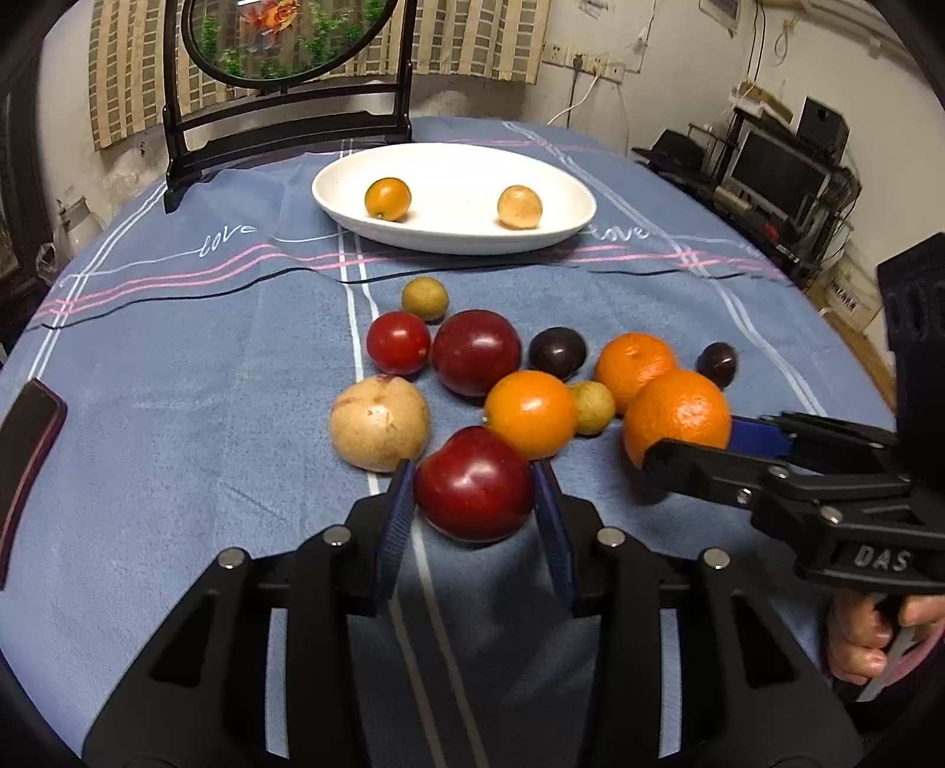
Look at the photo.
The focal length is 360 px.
need distance the olive fruit seen at (716,364) to the white dish seen at (458,182)
In centimetres, please. -> 30.4cm
How far should the jaws open to grab the red apple seen at (473,489)? In centimetres, please. -> 3.7cm
